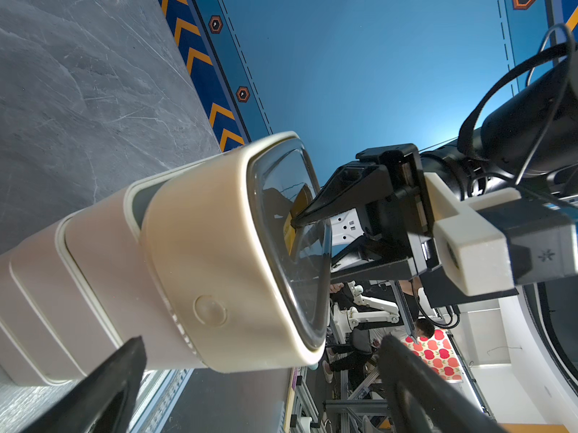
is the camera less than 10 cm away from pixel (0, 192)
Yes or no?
No
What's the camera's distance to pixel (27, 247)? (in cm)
In camera coordinates, pixel (27, 247) has a depth of 15.0 cm.
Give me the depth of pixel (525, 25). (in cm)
The depth of pixel (525, 25) is 58.9 cm.
